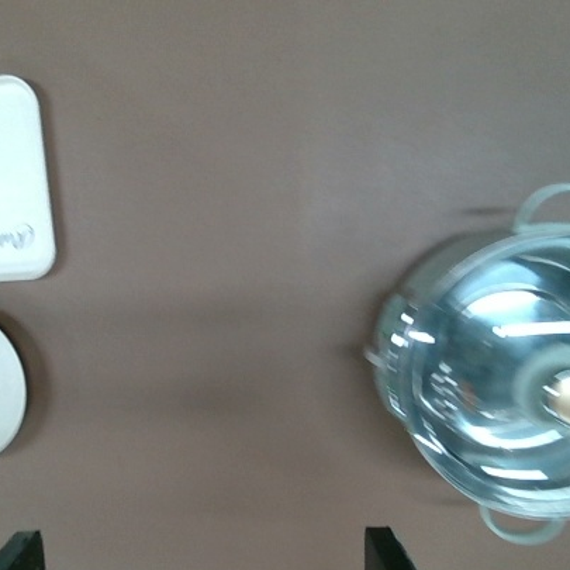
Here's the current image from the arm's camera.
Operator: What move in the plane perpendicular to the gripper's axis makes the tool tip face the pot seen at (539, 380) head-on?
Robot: 23.6 cm right, 0.1 cm up
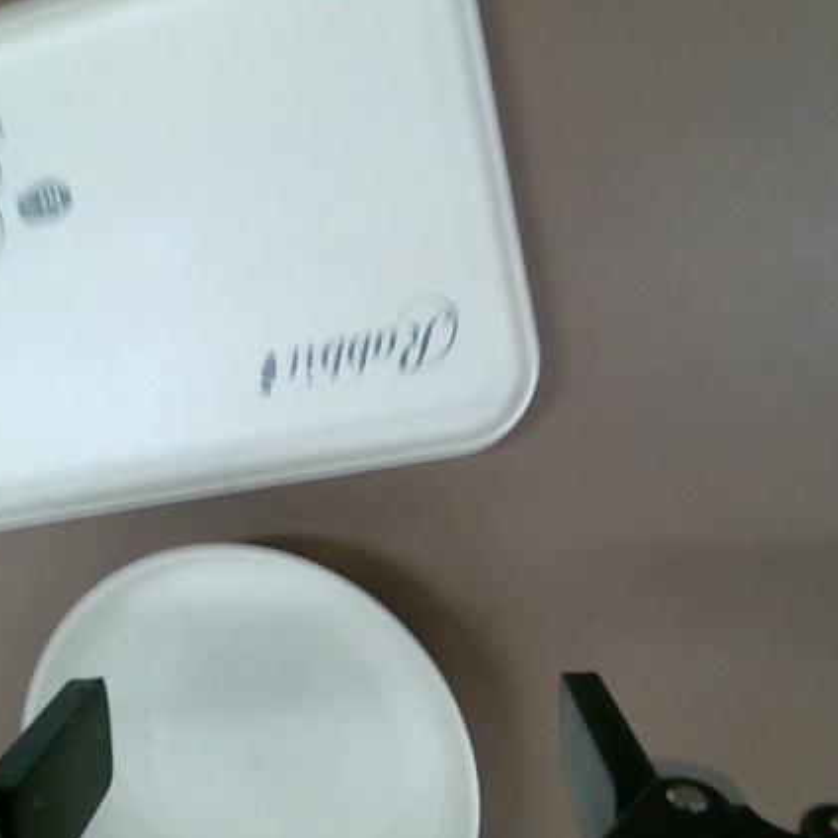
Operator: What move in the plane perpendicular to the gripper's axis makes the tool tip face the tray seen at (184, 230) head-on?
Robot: 7.4 cm left, 11.7 cm up
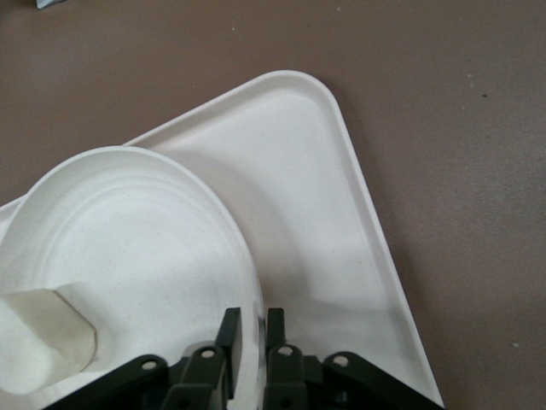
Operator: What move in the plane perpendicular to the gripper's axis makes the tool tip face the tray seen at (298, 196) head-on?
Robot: 2.3 cm right, 6.3 cm up
